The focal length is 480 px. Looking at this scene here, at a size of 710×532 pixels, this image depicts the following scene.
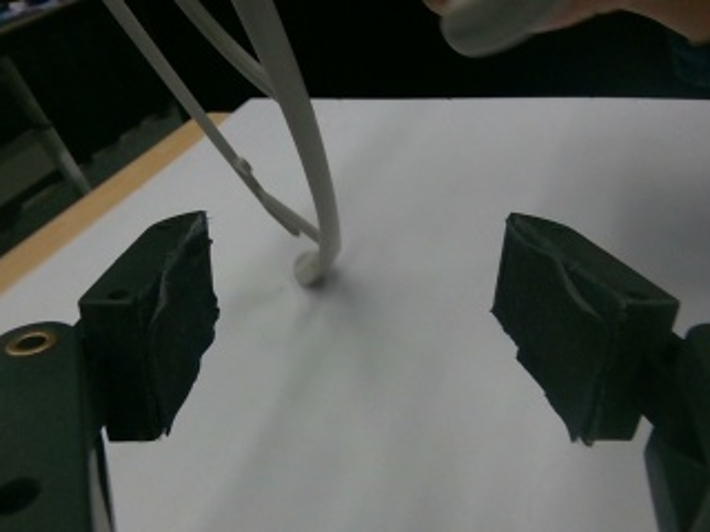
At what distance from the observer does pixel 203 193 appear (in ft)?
1.44

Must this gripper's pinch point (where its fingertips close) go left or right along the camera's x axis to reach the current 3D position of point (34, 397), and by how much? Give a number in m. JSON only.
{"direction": "left", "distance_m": 0.043}

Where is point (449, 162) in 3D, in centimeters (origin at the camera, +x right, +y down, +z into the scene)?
(7.8, -8.6, 40.9)

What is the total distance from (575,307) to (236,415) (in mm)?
207

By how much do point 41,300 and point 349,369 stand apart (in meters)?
0.26

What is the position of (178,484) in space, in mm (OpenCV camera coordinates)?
(-85, 105, 226)

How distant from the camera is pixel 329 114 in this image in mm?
532

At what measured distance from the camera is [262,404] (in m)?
0.25

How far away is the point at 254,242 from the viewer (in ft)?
1.21

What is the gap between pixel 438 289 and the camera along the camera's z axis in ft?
0.98

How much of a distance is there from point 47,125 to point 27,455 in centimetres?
187.7

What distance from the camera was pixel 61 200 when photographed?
1.88 metres

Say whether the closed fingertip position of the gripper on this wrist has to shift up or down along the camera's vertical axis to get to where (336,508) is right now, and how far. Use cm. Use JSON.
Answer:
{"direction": "down", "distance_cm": 10.3}

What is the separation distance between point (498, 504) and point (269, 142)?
0.40 meters

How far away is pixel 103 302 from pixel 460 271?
0.26 metres

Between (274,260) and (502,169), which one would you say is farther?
(502,169)

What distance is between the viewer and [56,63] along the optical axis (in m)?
1.97

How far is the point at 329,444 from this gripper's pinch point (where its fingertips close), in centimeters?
14.6

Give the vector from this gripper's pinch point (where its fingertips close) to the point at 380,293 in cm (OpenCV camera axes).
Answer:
(1.3, 1.5, 19.0)

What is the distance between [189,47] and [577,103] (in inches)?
41.71

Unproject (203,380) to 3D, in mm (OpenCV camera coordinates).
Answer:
(-88, 66, 272)

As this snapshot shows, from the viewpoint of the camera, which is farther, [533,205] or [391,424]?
[533,205]

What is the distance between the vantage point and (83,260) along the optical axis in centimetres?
38.8

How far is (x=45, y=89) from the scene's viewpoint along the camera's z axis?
1942 mm

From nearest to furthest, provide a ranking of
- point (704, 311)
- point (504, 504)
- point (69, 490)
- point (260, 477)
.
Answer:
1. point (69, 490)
2. point (504, 504)
3. point (260, 477)
4. point (704, 311)

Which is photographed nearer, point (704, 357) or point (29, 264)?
point (704, 357)

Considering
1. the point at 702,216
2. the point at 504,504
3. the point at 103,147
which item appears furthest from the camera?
the point at 103,147
